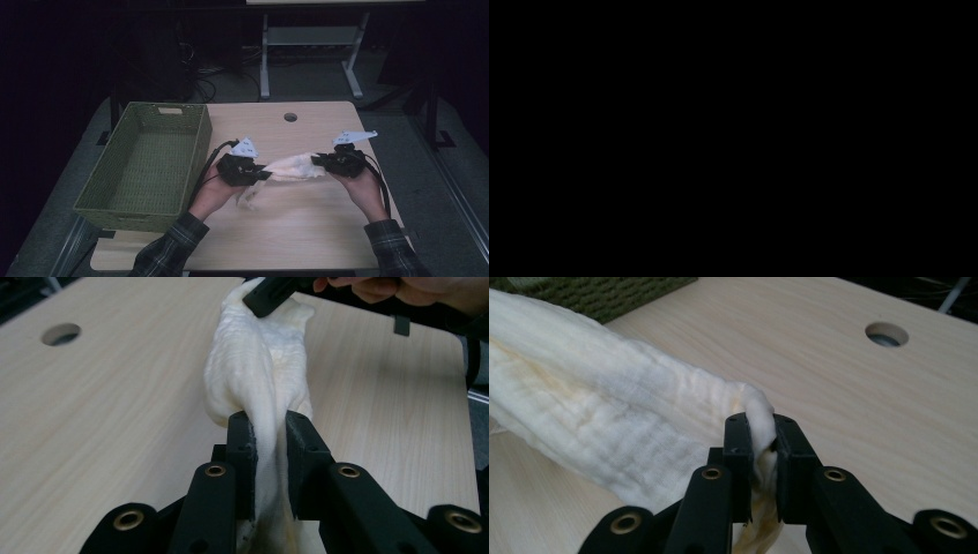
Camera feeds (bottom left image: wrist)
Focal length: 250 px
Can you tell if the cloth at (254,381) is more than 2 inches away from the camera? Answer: Yes.
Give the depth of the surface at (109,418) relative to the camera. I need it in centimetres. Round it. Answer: It's about 27 centimetres away.
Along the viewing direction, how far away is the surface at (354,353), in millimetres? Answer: Depth: 337 millimetres.
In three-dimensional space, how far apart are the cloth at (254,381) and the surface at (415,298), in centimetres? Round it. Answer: Straight line: 16 centimetres.
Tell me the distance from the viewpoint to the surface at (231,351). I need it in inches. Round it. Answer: I'd say 5 inches.
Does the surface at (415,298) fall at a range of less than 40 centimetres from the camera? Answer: Yes.
